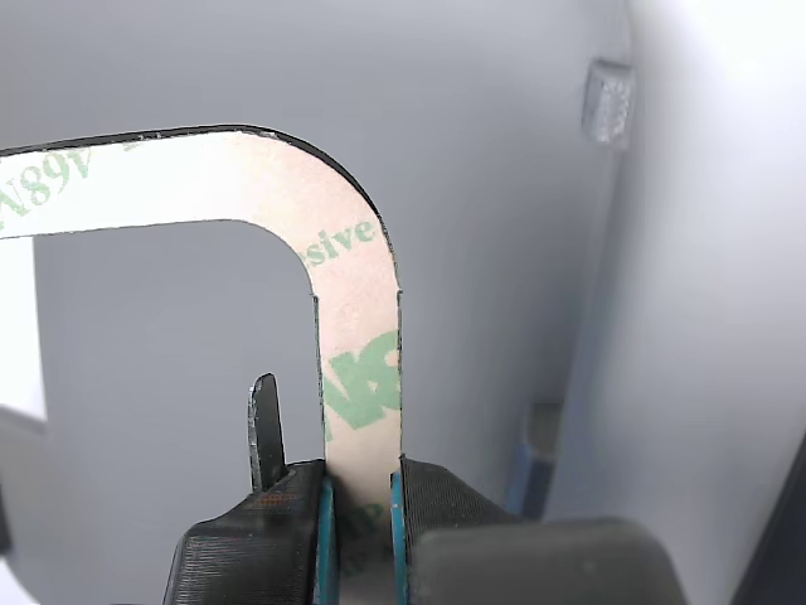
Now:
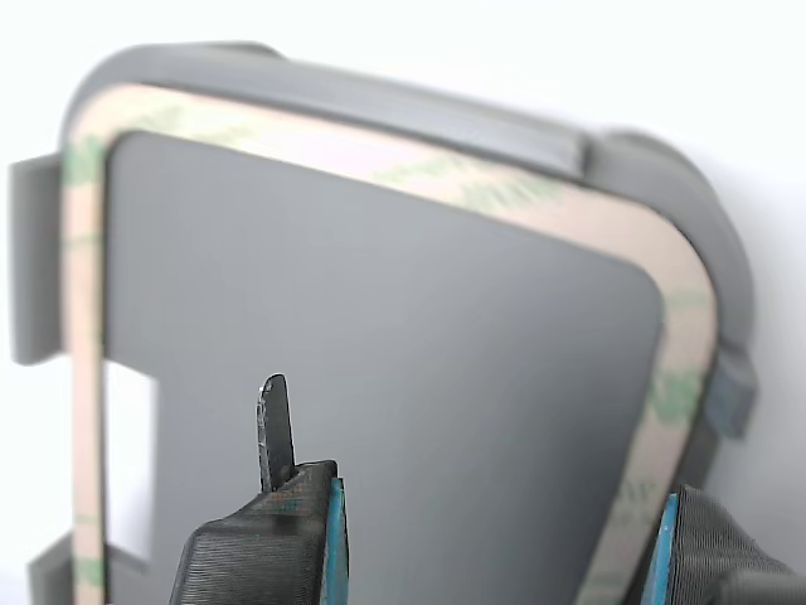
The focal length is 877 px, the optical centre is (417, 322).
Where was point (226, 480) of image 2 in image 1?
[103, 317]
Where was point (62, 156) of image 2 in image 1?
out of view
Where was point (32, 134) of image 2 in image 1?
out of view
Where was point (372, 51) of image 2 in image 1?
out of view
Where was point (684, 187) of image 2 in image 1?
out of view
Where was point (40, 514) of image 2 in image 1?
out of view
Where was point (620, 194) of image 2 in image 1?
out of view
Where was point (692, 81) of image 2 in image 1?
out of view
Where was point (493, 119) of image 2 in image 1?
out of view
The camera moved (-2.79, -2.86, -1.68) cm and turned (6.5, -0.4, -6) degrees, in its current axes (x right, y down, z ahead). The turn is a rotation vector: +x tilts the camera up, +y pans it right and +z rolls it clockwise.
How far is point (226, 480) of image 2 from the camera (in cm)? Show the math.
In image 1: (103, 317)
Lens distortion: too large to triangulate
Depth ~ 22.7 cm
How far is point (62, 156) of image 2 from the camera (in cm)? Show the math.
In image 1: out of view, so can't triangulate
Depth ~ 19.8 cm
